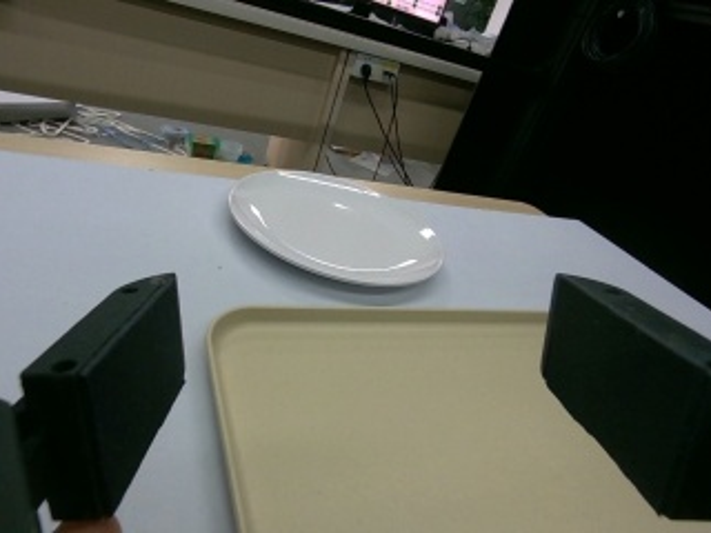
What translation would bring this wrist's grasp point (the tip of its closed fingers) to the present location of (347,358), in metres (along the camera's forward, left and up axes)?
(0.196, 0.009, -0.052)

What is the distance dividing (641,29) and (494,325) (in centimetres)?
116.0

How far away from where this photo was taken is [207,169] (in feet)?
1.811

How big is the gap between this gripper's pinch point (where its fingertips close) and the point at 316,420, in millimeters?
164

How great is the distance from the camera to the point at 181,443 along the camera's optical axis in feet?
0.713

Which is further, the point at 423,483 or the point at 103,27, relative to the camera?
the point at 103,27

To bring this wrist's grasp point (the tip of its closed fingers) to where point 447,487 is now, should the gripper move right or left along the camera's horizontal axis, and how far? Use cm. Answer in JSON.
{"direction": "right", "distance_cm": 4.4}

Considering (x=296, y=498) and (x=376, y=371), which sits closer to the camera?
(x=296, y=498)

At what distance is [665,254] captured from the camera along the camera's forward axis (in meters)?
1.186

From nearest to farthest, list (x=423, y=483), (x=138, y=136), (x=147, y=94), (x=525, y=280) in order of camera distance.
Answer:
(x=423, y=483) → (x=525, y=280) → (x=147, y=94) → (x=138, y=136)

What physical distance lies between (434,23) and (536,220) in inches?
48.37

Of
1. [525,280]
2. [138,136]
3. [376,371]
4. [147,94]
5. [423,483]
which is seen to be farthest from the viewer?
[138,136]

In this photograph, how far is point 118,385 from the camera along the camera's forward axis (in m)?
0.069

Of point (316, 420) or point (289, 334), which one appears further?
point (289, 334)

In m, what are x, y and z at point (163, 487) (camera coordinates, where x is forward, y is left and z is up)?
(0.197, 0.081, -0.093)

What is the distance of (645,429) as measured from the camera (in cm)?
8.1

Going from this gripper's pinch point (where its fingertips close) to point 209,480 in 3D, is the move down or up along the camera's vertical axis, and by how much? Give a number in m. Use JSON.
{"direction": "down", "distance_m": 0.088}

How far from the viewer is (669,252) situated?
46.38 inches

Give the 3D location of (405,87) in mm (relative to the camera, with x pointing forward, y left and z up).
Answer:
(1672, -170, 618)

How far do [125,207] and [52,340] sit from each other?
0.163m

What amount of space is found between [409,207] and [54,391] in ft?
1.724

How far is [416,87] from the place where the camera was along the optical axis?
1687 mm

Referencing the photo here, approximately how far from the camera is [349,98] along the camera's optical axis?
1.633 metres

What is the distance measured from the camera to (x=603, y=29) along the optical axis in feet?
4.151

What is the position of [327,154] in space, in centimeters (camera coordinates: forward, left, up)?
(172.7, 10.2, 40.3)

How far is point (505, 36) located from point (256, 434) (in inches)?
53.73

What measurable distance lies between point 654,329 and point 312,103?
1.631 metres
